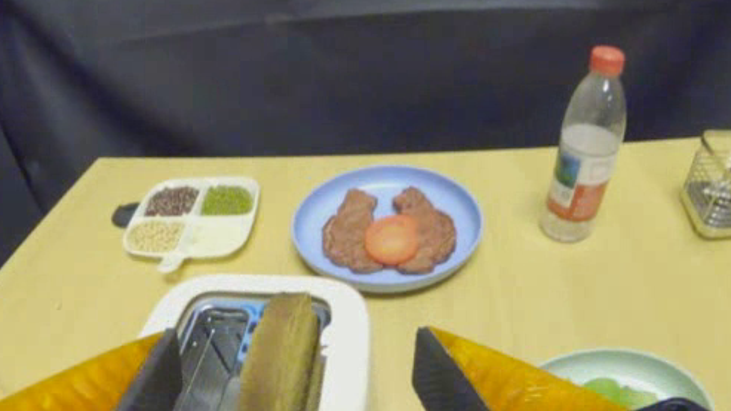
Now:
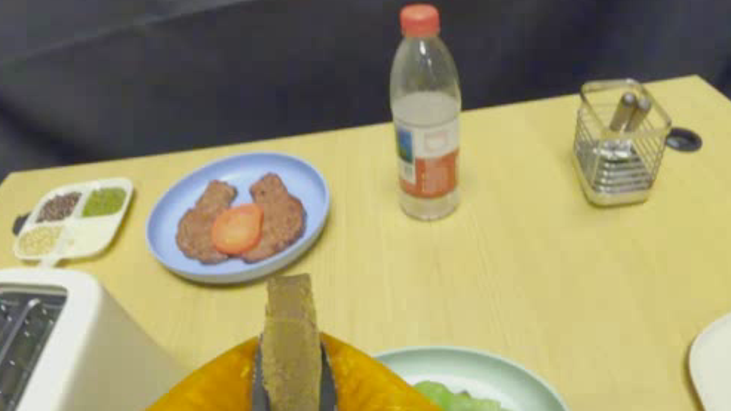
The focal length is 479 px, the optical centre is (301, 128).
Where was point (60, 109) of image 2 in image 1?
[164, 97]
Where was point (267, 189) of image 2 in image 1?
[412, 202]
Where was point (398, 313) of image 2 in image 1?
[555, 325]
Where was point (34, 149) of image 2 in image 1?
[122, 135]
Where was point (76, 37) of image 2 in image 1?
[198, 26]
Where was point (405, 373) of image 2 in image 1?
[576, 376]
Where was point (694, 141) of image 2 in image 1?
out of view
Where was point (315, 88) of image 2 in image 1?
[436, 107]
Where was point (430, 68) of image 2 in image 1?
[608, 104]
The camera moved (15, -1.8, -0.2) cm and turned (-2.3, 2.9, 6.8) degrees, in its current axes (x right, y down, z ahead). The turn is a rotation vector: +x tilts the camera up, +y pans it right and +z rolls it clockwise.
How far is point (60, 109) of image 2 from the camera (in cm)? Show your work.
In image 1: (164, 97)
Lens distortion: too large to triangulate
Depth by eye ≈ 77.3 cm
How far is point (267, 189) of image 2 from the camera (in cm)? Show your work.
In image 1: (412, 202)
Lens distortion: too large to triangulate
Depth by eye ≈ 55.1 cm
